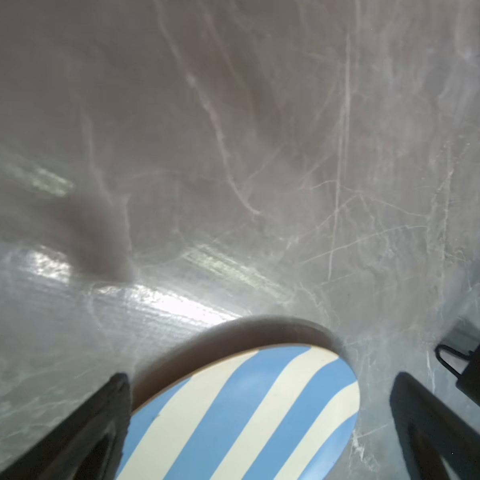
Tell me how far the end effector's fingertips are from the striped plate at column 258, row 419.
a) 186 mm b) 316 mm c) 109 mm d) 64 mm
c
